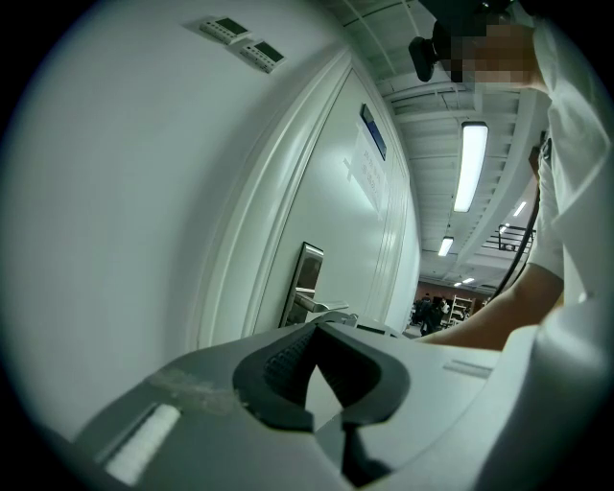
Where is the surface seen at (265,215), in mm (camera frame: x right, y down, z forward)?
(-72, -53, 231)

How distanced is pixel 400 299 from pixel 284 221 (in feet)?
5.45

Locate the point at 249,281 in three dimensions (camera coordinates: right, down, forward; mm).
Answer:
(-98, 57, 227)

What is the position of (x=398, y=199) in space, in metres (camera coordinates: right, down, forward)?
(0.608, -0.321, 0.866)

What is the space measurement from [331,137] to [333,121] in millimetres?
63

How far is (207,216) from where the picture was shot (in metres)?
0.17

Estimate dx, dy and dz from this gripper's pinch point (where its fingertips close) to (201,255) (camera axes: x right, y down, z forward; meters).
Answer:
(-0.155, -0.042, 0.064)

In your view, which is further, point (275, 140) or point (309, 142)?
point (309, 142)

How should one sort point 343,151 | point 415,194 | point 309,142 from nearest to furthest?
point 309,142
point 343,151
point 415,194

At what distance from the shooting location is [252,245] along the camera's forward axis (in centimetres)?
22.1

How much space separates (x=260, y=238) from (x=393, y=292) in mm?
1180

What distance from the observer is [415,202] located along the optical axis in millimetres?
1601

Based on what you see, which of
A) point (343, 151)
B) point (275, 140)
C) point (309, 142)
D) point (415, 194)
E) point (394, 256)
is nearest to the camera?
point (275, 140)

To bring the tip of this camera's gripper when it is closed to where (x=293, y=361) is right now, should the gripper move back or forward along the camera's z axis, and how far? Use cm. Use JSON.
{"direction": "back", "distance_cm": 4.1}

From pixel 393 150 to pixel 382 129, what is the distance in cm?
21.4

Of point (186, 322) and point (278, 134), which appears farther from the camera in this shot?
point (278, 134)

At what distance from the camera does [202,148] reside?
0.15 m

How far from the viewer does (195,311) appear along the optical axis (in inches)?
6.56

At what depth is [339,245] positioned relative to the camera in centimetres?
41.9

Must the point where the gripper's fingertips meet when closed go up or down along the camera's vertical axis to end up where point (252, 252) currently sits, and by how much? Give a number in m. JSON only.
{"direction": "up", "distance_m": 0.045}

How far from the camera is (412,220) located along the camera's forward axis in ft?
4.53

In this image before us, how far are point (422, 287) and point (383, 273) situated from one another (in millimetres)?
5013

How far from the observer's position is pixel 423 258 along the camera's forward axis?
3325mm

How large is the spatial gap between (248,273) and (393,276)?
1005mm

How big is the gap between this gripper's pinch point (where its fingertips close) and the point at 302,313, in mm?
237

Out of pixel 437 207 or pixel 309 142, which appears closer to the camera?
pixel 309 142

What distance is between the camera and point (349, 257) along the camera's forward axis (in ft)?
1.55
